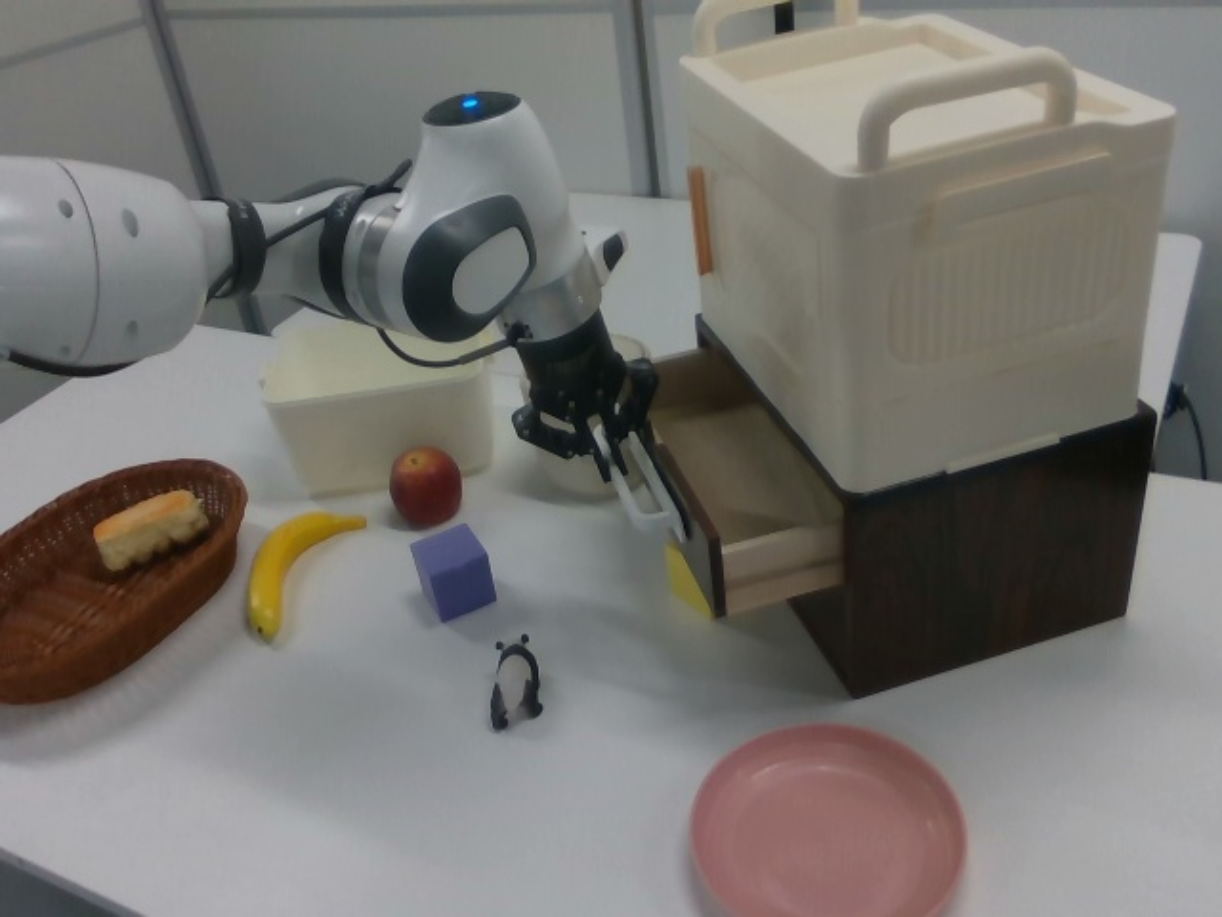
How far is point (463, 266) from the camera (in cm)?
75.8
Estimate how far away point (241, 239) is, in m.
0.764
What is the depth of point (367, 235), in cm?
77.3
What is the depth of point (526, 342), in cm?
90.4
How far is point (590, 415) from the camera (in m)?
0.969
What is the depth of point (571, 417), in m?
0.956
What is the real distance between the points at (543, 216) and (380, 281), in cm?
12.8
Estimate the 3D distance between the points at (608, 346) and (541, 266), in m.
0.108
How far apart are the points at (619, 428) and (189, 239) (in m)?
0.446
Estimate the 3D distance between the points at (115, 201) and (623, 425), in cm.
49.3
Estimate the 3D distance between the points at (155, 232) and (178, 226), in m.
0.016
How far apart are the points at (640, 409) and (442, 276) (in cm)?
27.5
